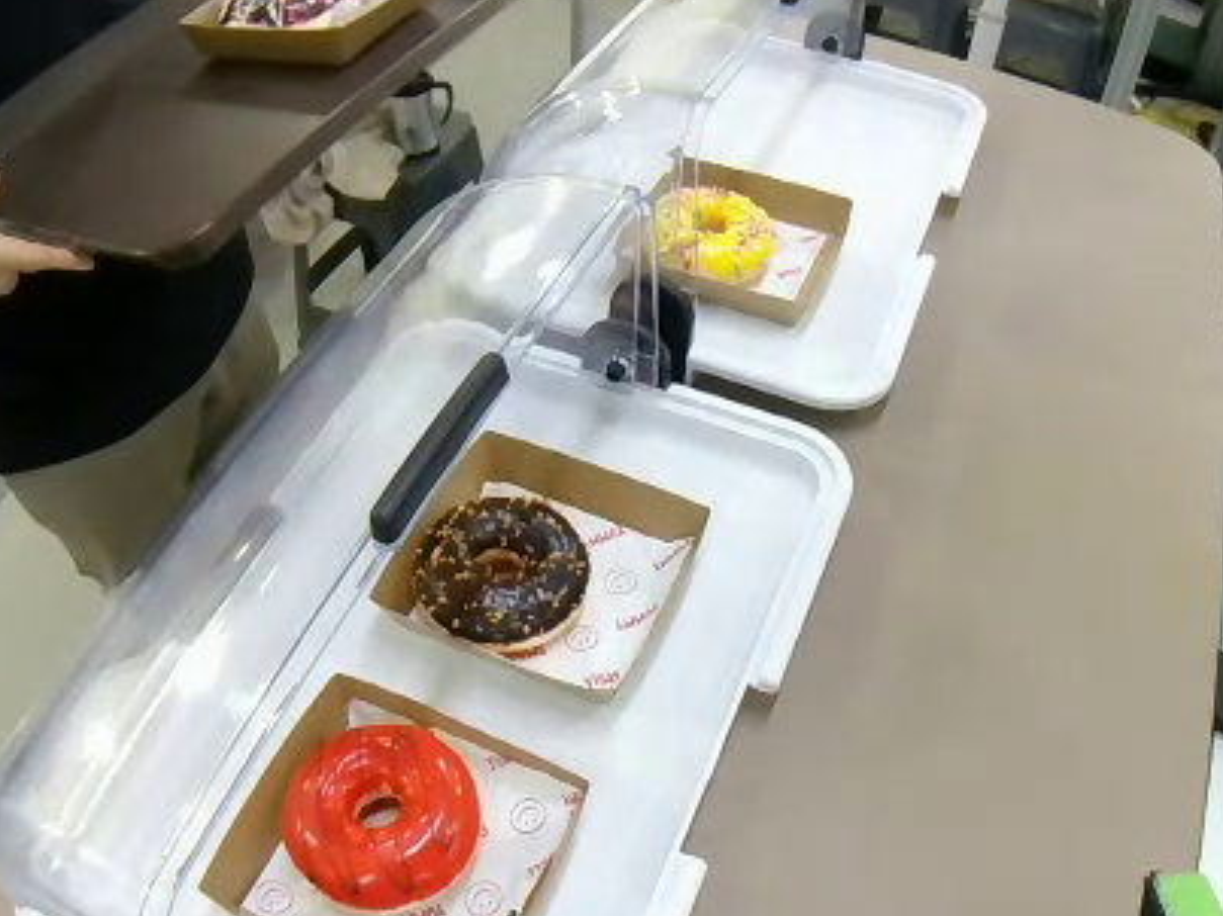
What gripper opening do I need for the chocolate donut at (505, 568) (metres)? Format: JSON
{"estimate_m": 0.090}
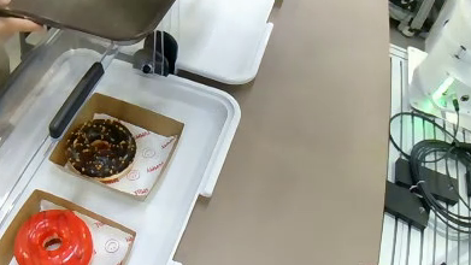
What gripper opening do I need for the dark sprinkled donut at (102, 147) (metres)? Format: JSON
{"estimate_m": 0.090}
